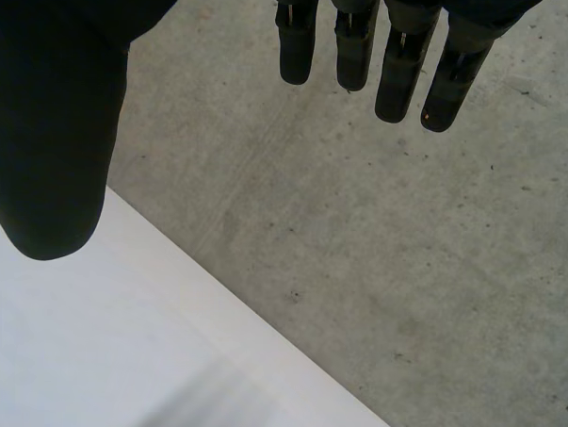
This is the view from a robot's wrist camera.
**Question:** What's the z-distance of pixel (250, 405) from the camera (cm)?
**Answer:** About 46.1cm.

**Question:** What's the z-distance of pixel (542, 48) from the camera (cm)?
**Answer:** About 55.9cm.

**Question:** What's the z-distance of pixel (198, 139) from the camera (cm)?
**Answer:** About 73.0cm.

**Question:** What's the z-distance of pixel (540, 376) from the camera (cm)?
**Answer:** About 56.7cm.

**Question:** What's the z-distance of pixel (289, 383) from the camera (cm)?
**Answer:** About 55.9cm.

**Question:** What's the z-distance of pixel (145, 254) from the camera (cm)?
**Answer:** About 64.1cm.

